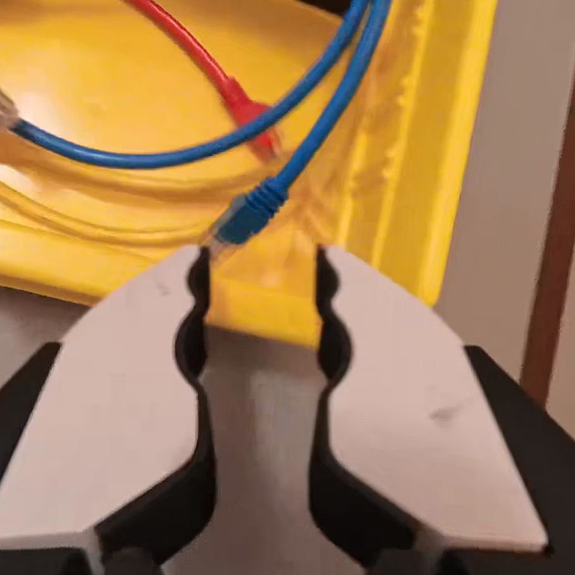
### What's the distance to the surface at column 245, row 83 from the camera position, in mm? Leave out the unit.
219

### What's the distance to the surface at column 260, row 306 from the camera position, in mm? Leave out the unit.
165

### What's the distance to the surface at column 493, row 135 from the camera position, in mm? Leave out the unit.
255

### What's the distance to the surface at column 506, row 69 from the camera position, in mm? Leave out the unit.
260

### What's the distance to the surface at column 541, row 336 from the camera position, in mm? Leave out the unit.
257

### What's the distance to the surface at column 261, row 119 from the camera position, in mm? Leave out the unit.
169

